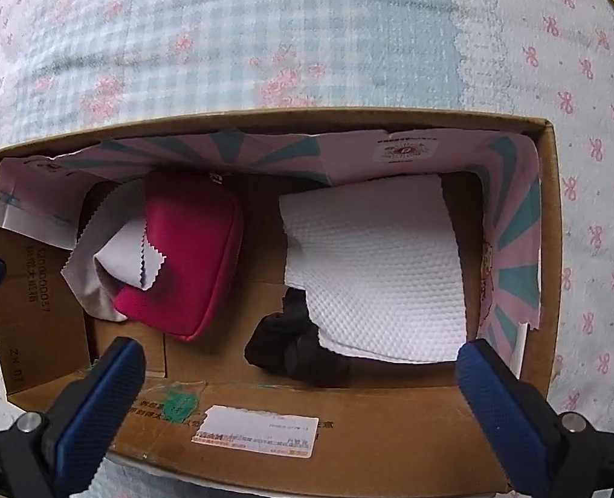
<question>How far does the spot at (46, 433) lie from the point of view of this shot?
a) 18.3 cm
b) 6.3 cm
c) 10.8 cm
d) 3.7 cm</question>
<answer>b)</answer>
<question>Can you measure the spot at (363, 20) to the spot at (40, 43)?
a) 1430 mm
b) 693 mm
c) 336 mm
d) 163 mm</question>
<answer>c)</answer>
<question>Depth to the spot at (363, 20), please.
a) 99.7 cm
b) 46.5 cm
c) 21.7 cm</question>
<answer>c)</answer>
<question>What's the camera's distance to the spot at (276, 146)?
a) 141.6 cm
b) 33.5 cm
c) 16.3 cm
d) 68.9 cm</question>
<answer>c)</answer>
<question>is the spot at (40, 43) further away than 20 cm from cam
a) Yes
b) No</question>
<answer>a)</answer>
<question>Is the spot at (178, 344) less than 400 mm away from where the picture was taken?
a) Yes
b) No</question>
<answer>a)</answer>
